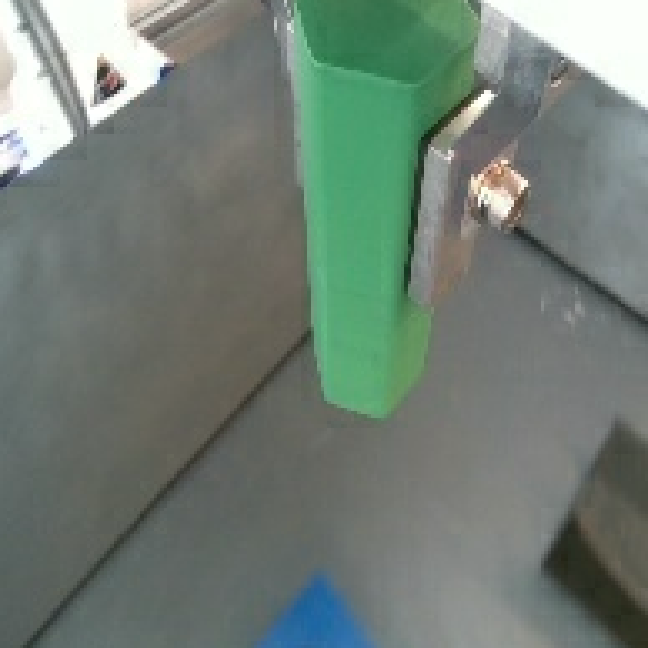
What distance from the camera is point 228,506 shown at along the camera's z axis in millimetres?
425

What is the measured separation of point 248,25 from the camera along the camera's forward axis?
0.465 metres

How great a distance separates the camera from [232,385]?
0.460 metres

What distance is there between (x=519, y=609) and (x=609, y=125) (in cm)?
35.9

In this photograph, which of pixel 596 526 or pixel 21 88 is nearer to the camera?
pixel 596 526

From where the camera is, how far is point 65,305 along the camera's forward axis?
0.389 metres

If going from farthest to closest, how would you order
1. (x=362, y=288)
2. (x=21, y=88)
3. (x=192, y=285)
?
(x=21, y=88)
(x=192, y=285)
(x=362, y=288)

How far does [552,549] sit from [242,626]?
0.750ft

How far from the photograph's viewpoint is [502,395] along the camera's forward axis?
46.3 cm

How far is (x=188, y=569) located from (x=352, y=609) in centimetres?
12.7

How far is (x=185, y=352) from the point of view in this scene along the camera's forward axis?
43.7 centimetres

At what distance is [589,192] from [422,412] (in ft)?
0.811

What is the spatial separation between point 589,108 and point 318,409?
0.353 metres

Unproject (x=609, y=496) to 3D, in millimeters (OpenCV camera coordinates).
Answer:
(228, 103, 407)

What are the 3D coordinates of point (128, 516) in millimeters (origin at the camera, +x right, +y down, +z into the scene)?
(-153, 113, 415)

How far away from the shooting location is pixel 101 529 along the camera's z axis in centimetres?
40.5

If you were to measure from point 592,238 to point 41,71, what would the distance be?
1.773 feet

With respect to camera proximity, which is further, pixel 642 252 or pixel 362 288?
pixel 642 252

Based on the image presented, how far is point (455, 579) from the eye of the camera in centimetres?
38.9

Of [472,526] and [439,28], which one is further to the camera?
[472,526]

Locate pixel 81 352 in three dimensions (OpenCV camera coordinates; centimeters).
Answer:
(-18.0, 1.6, 39.6)

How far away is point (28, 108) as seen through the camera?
52.3cm

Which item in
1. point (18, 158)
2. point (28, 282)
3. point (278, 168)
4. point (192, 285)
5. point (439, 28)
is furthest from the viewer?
point (18, 158)
